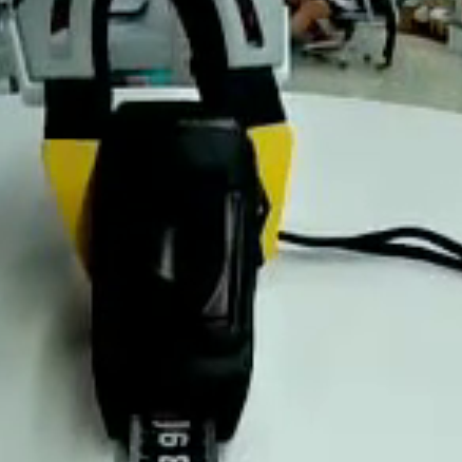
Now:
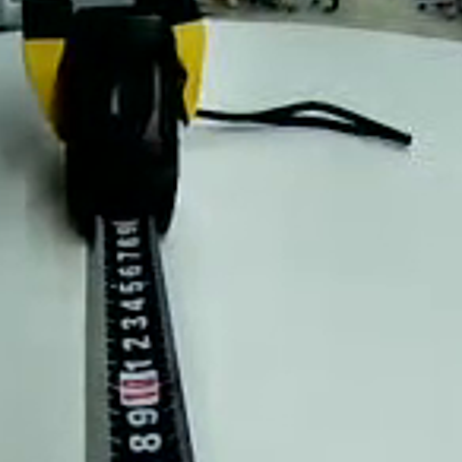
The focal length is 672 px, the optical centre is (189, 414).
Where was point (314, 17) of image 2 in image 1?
[368, 78]
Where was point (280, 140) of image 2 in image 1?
[368, 275]
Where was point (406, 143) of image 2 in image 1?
out of view
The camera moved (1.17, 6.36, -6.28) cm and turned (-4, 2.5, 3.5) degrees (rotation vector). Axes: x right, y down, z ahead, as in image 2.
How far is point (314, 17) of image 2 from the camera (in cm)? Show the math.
In image 1: (368, 78)
Lens distortion: too large to triangulate
Estimated depth ≈ 363.9 cm
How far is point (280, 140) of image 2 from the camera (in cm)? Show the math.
In image 1: (368, 275)
Lens distortion: too large to triangulate
Estimated depth ≈ 33.8 cm
